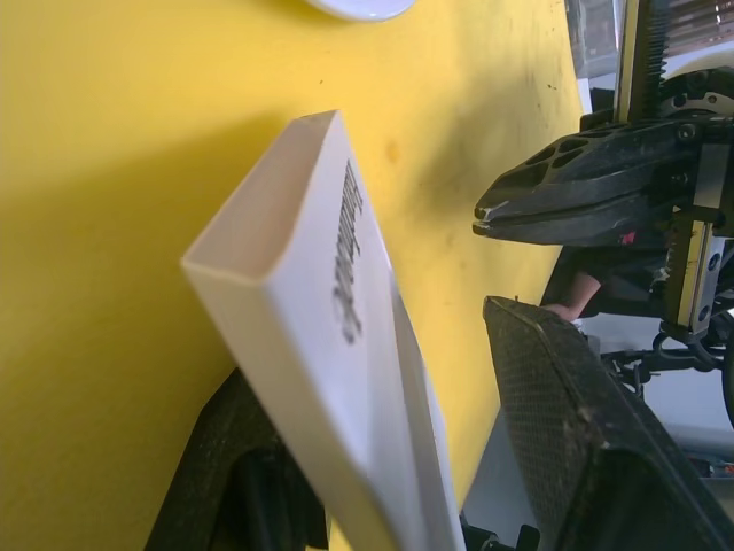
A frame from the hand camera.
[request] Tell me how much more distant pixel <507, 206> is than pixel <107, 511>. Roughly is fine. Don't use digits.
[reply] two inches
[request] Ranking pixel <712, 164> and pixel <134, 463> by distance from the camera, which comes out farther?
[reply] pixel <712, 164>
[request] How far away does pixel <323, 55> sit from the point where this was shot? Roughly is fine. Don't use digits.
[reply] four inches
